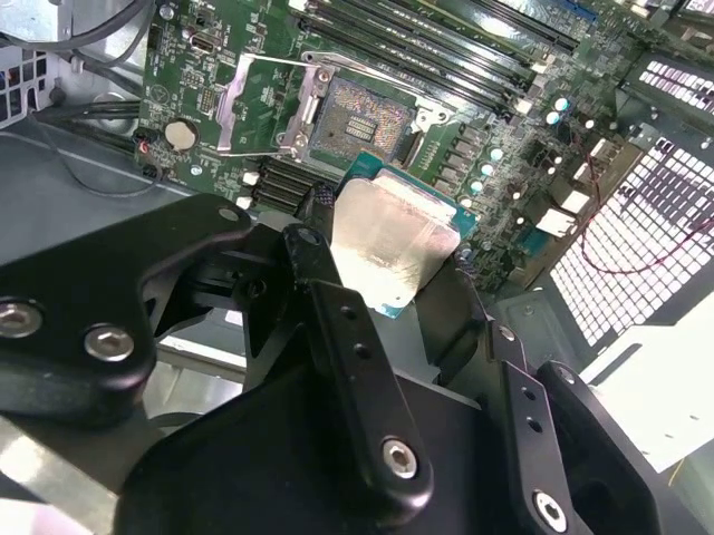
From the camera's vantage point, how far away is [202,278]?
0.330 ft

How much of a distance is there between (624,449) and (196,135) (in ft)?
0.977

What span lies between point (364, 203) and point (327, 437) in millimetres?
83

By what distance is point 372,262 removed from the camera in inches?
5.66

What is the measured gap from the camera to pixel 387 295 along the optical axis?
15.1 centimetres

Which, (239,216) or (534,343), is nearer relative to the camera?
(239,216)

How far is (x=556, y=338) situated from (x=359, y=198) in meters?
0.202

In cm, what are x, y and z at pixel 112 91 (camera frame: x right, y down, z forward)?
(-16.9, -12.1, 30.6)

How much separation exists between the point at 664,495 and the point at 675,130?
242 millimetres

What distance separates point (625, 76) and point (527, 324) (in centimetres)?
17.0

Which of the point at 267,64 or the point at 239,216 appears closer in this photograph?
the point at 239,216

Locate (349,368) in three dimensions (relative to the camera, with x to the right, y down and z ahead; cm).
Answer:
(-0.1, 1.7, 7.3)

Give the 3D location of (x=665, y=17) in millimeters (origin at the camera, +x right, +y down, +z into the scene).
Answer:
(142, -114, 201)

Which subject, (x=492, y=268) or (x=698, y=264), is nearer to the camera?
(x=698, y=264)

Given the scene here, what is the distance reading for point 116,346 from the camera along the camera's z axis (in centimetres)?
6.1

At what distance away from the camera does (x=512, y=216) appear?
1.104 feet

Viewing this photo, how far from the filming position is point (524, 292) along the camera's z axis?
0.331 metres

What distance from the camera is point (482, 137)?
0.987 feet

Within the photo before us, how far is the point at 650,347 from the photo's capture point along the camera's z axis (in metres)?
0.229

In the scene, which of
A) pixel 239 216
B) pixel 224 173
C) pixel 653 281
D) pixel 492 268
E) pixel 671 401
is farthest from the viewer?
pixel 671 401

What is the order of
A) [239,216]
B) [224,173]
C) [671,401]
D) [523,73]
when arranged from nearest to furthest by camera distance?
[239,216], [523,73], [224,173], [671,401]

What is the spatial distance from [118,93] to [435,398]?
1.049 feet

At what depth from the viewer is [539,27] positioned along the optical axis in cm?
25.7
